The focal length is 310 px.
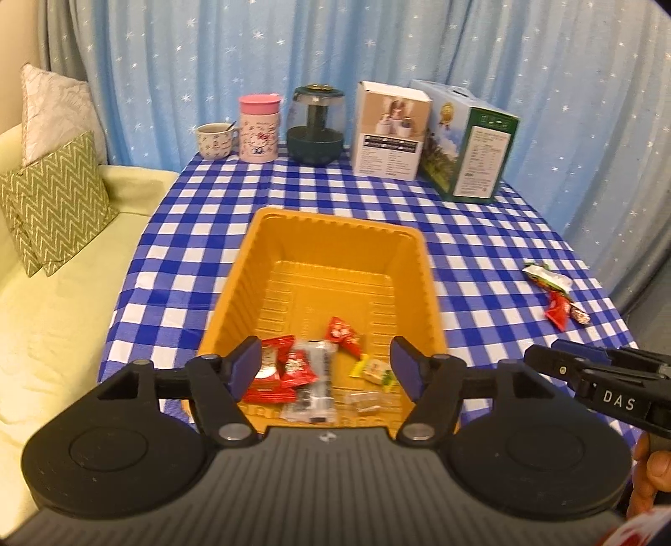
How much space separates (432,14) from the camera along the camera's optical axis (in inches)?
21.66

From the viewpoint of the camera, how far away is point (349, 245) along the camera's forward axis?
0.41 metres

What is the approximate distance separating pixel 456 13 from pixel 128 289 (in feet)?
3.14

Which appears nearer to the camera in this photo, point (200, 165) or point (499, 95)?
point (200, 165)

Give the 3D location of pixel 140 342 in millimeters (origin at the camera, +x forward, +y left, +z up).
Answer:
(301, 210, -87)

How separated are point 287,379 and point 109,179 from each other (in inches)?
44.76

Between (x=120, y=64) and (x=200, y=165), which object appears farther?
(x=120, y=64)

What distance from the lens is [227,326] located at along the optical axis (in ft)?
0.89

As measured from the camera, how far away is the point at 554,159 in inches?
30.73

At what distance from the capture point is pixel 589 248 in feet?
2.97

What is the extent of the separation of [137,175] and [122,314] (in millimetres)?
866

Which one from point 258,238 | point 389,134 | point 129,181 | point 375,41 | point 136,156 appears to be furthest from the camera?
point 136,156

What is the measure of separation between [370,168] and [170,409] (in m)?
0.56

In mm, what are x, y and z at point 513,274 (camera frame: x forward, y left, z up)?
(454, -310, -15)

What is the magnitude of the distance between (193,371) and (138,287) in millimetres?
340

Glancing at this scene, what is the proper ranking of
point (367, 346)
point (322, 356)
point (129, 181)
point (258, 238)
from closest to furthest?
point (322, 356)
point (367, 346)
point (258, 238)
point (129, 181)

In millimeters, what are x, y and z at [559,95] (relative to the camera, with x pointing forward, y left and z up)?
(639, -701, 513)

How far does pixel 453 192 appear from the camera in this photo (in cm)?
58.1

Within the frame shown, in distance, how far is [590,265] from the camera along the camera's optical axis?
0.94 m

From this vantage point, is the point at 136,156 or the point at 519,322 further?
the point at 136,156

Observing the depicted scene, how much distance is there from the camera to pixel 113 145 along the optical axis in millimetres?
1010

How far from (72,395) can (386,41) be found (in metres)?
1.22

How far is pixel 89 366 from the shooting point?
0.57m
